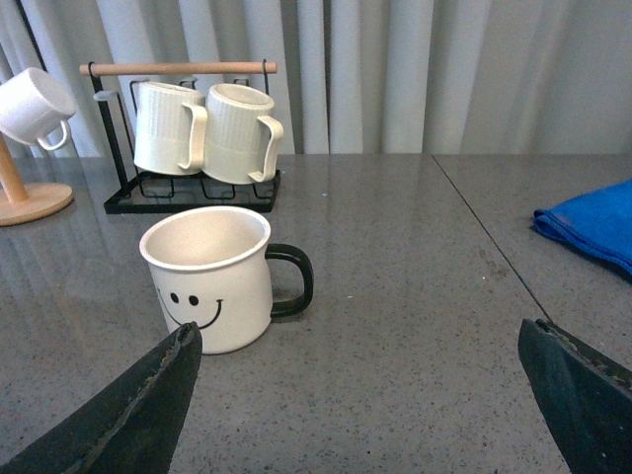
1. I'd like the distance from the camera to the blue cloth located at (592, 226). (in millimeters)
426 mm
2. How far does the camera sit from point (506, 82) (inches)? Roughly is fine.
28 in
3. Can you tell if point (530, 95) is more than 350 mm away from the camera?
yes
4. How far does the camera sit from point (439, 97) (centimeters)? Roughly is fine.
71 cm
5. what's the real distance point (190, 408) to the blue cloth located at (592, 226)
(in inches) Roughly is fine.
17 in
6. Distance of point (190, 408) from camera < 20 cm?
no
